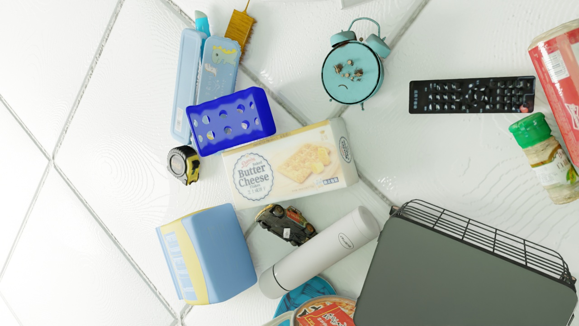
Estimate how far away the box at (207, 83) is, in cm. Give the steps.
Edges: (215, 35), (196, 148)
True span ≈ 20.2 cm
Span in pixels = √((215 - 196)² + (148 - 35)²) = 115 px
Focal length ≈ 420 px
Depth = focal length × true span / span in pixels = 420 × 20.2 / 115 = 73.8 cm
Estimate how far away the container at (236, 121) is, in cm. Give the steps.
Edges: (191, 132), (270, 108)
True span ≈ 13.3 cm
Span in pixels = √((270 - 191)² + (132 - 108)²) = 83 px
Depth = focal length × true span / span in pixels = 420 × 13.3 / 83 = 67.3 cm
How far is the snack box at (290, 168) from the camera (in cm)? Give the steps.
Edges: (228, 181), (351, 150)
True span ≈ 20.3 cm
Span in pixels = √((351 - 228)² + (181 - 150)²) = 127 px
Depth = focal length × true span / span in pixels = 420 × 20.3 / 127 = 67.1 cm
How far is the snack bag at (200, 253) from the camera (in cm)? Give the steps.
Edges: (194, 212), (224, 301)
True span ≈ 17.3 cm
Span in pixels = √((224 - 194)² + (301 - 212)²) = 94 px
Depth = focal length × true span / span in pixels = 420 × 17.3 / 94 = 77.3 cm
